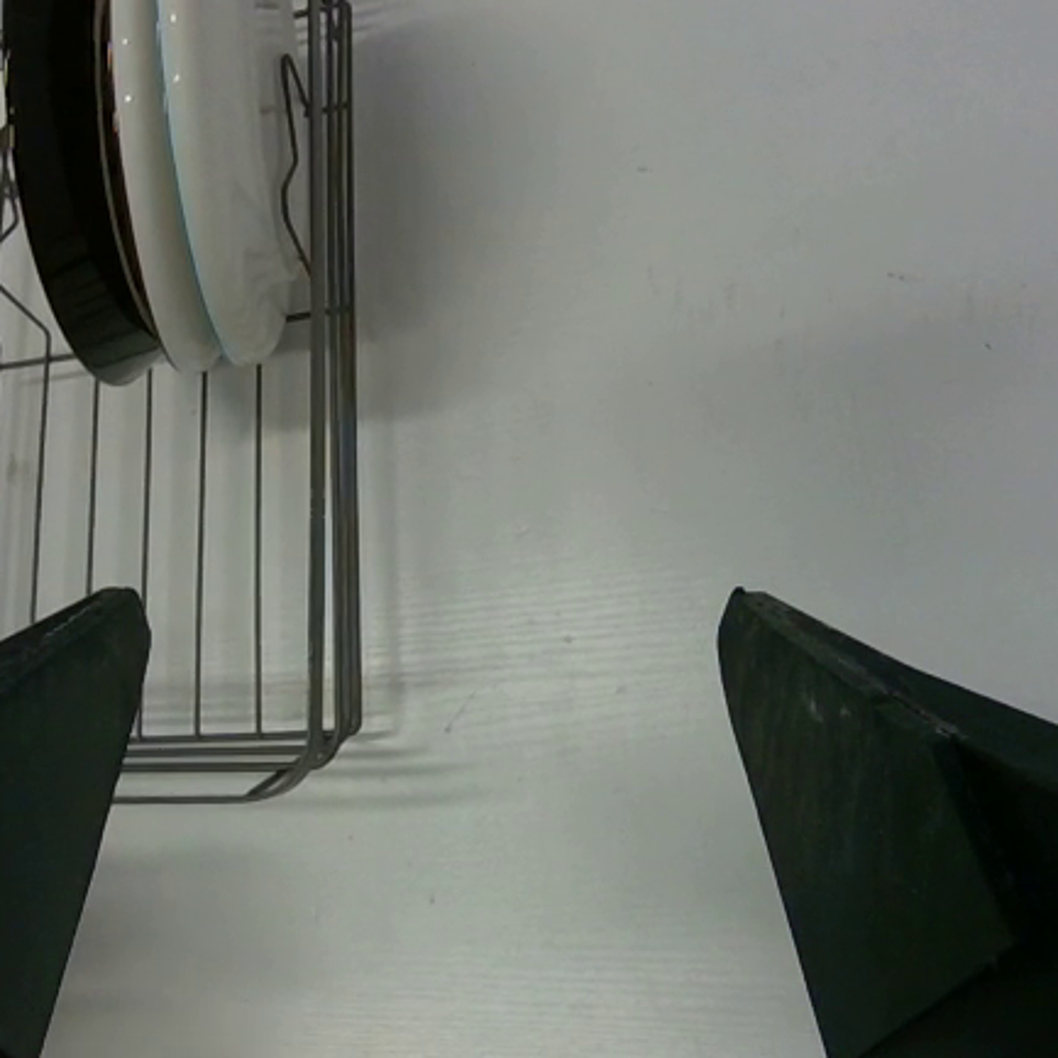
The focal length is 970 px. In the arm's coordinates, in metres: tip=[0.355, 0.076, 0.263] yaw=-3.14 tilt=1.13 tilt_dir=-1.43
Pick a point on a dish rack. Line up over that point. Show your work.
Dish rack: pixel (13, 485)
Going straight down, the gripper lands at: (628, 679)
Gap right in the picture ≈ -0.313 m
Gap up in the picture ≈ 0.104 m
Picture right, in the arm's axes = (cos(yaw), sin(yaw)) = (cos(-3.14), sin(-3.14)) = (-1.000, -0.002)
Picture up, in the arm's axes = (-sin(yaw), cos(yaw)) = (0.002, -1.000)
Move = gap right × picture right + gap up × picture up = -0.313 × (-1.000, -0.002) + 0.104 × (0.002, -1.000) = (0.313, -0.103) m
Target = tip + move = (0.355, 0.076) + (0.313, -0.103) = (0.668, -0.027) m
Distance to move = √(0.313² + (-0.103)²) = 0.330 m
Lined up already (within 0.02 m)? 0.330 ≥ 0.02, so no
